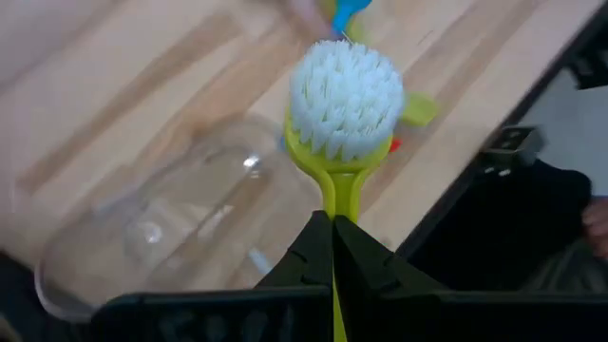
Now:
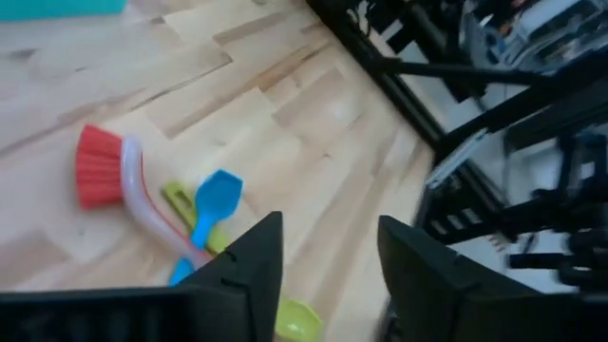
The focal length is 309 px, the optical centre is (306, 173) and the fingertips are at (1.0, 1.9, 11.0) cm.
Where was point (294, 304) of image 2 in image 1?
[417, 97]
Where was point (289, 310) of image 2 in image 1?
[412, 101]
